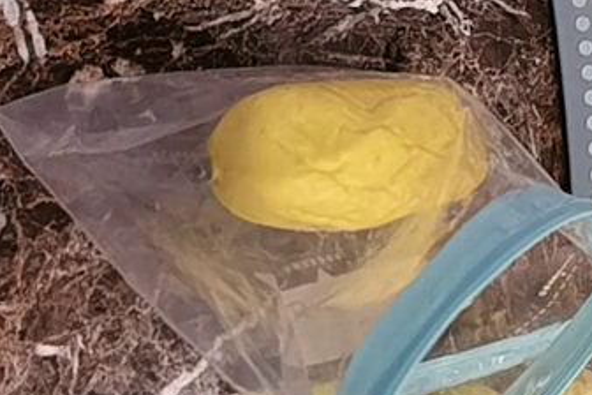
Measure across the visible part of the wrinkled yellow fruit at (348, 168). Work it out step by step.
Real size ≈ 4.2 cm
Opposite edges: (348, 80), (348, 230)
Size in the image = 230 − 80 = 150 px
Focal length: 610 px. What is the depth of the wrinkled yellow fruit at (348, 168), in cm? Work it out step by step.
Depth = focal length × real size / size in the image = 610 × 4.2 / 150 = 17.1 cm
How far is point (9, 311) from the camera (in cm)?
15.7
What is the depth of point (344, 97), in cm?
16.7
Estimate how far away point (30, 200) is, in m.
0.166
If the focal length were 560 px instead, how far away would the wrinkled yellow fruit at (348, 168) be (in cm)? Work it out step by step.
Depth = focal length × real size / size in the image = 560 × 4.2 / 150 = 15.7 cm
